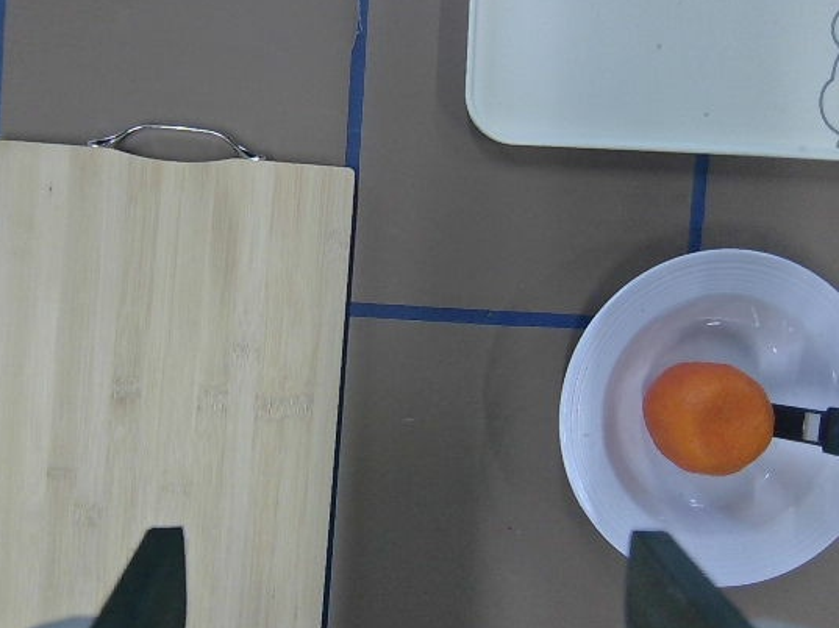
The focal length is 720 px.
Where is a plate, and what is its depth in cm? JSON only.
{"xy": [750, 311], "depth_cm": 49.1}
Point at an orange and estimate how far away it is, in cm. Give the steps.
Location: (708, 416)
Endpoints: (708, 363), (708, 474)
Size in the image = 474 - 363 = 111 px
True size ≈ 6.9 cm
Distance from the camera = focal length × true size / size in the image = 720 × 6.9 / 111 = 44.8 cm
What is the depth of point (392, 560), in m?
0.507
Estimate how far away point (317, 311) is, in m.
0.493
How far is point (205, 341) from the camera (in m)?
0.491
